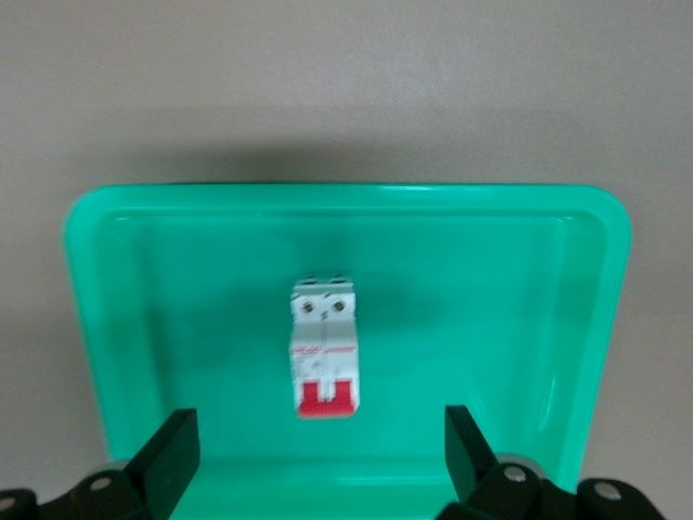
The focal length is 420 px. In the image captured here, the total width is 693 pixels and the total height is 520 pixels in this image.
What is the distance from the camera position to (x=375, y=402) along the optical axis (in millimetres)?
314

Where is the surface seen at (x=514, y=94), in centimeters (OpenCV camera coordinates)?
(9.8, -9.9, 24.6)

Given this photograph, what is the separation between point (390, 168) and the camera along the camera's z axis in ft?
0.849

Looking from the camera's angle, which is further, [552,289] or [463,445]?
[552,289]

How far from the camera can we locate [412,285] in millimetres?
284

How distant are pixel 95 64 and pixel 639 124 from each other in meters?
0.323

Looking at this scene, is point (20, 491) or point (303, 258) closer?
point (20, 491)

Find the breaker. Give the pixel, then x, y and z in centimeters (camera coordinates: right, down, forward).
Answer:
(324, 348), at (-1.4, 4.8, 23.1)

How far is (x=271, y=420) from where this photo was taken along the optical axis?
1.043 feet

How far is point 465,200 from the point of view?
246 millimetres

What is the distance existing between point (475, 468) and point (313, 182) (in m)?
0.190

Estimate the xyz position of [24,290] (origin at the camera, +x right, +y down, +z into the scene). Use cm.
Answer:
(-22.0, 2.0, 28.1)

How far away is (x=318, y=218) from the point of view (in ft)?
0.879

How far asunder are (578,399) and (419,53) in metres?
0.248

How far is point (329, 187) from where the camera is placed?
0.799ft

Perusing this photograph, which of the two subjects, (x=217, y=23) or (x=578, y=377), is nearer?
(x=217, y=23)

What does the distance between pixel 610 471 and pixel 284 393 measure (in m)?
0.276

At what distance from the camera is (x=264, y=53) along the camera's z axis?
9.30 inches
